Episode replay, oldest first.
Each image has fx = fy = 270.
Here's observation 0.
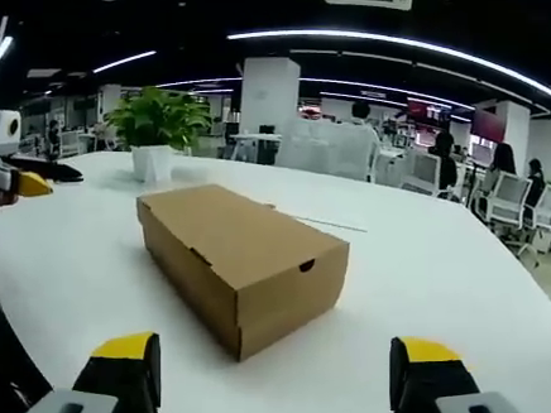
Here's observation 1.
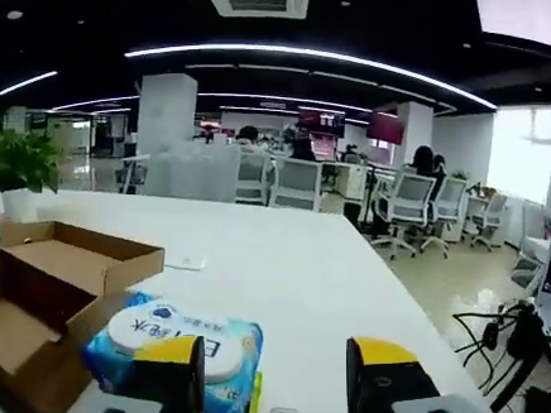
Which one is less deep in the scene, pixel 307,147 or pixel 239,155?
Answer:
pixel 239,155
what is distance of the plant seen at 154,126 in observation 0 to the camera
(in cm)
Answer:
about 78.0 cm
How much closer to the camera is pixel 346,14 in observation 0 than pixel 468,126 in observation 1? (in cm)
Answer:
123.1 cm
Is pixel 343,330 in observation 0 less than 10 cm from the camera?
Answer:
no
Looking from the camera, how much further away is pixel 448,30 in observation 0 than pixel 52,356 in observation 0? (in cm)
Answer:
about 231.6 cm
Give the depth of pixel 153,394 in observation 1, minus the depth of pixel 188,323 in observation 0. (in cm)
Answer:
-20.6 cm
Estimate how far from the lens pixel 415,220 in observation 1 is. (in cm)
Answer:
about 264.8 cm
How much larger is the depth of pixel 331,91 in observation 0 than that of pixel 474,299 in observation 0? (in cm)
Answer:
about 475.6 cm
